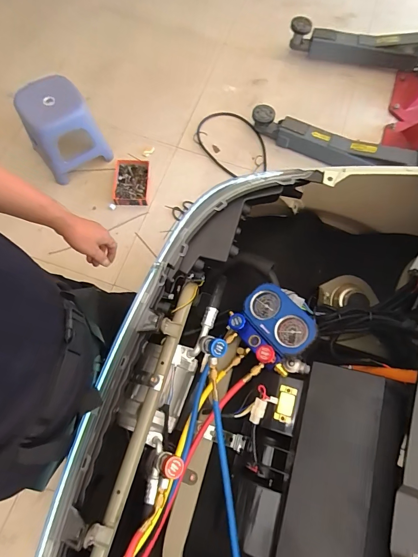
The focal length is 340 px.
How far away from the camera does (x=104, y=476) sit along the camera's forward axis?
69.4cm

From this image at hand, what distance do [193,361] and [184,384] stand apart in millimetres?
47

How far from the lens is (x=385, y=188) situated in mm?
818

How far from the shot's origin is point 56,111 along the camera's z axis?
1403mm

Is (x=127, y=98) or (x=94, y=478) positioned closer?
(x=94, y=478)

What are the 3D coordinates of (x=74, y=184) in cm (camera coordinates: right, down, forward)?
(-63.3, -44.4, 158.9)

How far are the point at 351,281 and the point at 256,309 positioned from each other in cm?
26.1

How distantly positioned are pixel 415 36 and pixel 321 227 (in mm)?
1740

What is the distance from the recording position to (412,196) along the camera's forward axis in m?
0.804

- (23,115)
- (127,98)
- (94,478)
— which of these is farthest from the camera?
(127,98)

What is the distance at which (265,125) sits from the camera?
1.745 m

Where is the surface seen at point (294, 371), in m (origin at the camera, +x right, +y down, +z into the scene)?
(0.165, 0.179, 0.651)

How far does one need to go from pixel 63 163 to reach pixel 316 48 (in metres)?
1.565

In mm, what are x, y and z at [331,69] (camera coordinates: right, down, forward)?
(717, -1222, 1977)

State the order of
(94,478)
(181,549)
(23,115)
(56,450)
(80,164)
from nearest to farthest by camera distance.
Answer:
(56,450) < (181,549) < (94,478) < (23,115) < (80,164)

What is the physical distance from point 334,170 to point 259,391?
0.461 meters

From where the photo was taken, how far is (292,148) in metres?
1.735

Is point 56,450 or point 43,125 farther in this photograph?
point 43,125

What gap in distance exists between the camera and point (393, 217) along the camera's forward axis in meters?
0.877

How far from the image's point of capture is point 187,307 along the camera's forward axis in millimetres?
620

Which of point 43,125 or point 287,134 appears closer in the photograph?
point 43,125

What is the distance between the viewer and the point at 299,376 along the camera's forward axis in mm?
633

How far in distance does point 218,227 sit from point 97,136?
47.37 inches
